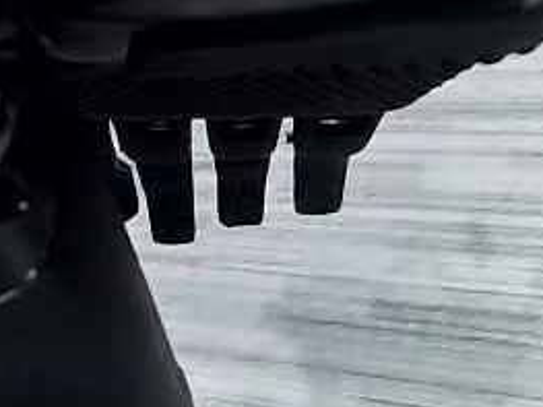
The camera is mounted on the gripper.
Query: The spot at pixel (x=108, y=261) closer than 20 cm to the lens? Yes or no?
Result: Yes.
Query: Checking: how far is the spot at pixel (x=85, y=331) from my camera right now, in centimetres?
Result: 7.2 cm.
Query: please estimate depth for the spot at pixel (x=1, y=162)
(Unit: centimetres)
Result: 6.2 cm.
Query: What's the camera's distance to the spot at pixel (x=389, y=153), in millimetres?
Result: 720 mm.
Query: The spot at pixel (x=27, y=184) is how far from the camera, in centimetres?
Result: 6.4 cm.
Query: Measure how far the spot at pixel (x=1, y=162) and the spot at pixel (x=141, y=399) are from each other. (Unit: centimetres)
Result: 3.7 cm.
